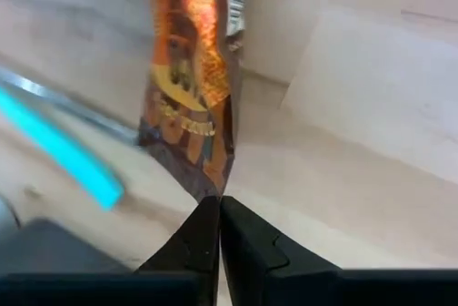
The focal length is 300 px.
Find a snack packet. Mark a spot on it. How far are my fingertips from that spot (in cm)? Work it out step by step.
Where the fingertips would meet: at (223, 211), depth: about 10.9 cm
Snack packet: at (190, 113), depth: about 11.7 cm
Forward = object depth - fingertip depth = 11.7 - 10.9 = 0.8 cm
Right of the fingertips: about -1.2 cm
Down from the fingertips: about -3.7 cm
Straight-line distance = sqrt(forward^2 + right^2 + down^2) = sqrt(0.8^2 + (-1.2)^2 + (-3.7)^2) = 4.0 cm
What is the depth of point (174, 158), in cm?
12.9
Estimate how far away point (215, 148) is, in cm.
11.8
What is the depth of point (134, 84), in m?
0.15
